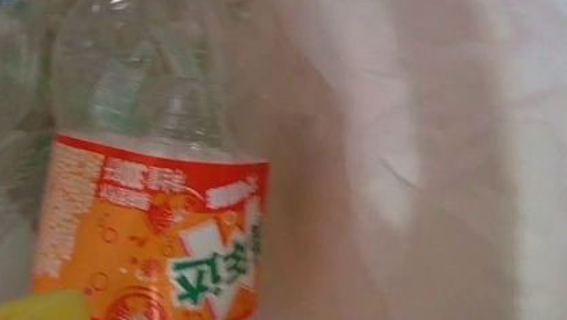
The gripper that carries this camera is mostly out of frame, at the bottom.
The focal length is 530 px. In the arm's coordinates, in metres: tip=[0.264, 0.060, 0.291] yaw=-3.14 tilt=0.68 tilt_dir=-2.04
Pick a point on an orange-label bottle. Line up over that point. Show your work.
Orange-label bottle: at (152, 235)
Spot straight below the gripper: (208, 227)
Error right in the picture ~ -0.034 m
Error up in the picture ~ 0.012 m
Picture right, in the arm's axes = (cos(yaw), sin(yaw)) = (cos(-3.14), sin(-3.14)) = (-1.000, -0.002)
Picture up, in the arm's axes = (-sin(yaw), cos(yaw)) = (0.002, -1.000)
Move = error right * picture right + error up * picture up = -0.034 * (-1.000, -0.002) + 0.012 * (0.002, -1.000) = (0.034, -0.012) m
Target = tip + move = (0.264, 0.060) + (0.034, -0.012) = (0.298, 0.048) m
Distance to move = sqrt(0.034**2 + (-0.012)**2) = 0.036 m
Lined up to begin with (within 0.02 m)? 0.036 >= 0.02, so no
